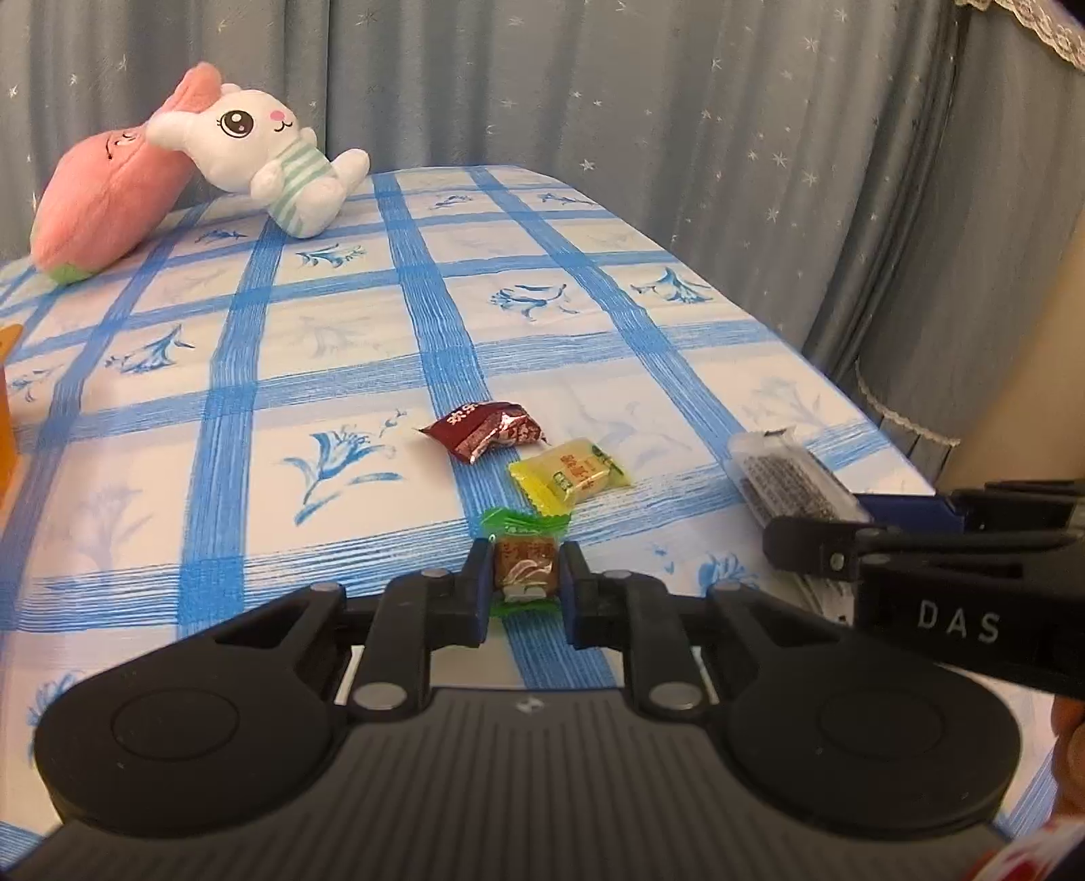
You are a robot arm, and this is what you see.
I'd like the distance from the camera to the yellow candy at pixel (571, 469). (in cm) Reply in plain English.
The camera is separated from the yellow candy at pixel (571, 469) by 19.8 cm.
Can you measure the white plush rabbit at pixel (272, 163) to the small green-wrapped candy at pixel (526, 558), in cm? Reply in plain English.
The real-world distance between the white plush rabbit at pixel (272, 163) and the small green-wrapped candy at pixel (526, 558) is approximately 36.9 cm.
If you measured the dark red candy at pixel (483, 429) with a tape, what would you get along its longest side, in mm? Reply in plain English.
From one end to the other, the dark red candy at pixel (483, 429) is roughly 40 mm.
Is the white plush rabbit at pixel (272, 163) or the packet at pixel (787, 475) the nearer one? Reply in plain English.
Out of the white plush rabbit at pixel (272, 163) and the packet at pixel (787, 475), closest to the camera is the packet.
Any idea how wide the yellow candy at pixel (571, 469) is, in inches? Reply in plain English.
The yellow candy at pixel (571, 469) is approximately 1.0 in in width.
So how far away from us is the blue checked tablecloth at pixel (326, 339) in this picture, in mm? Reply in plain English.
The range from the camera to the blue checked tablecloth at pixel (326, 339) is 267 mm.
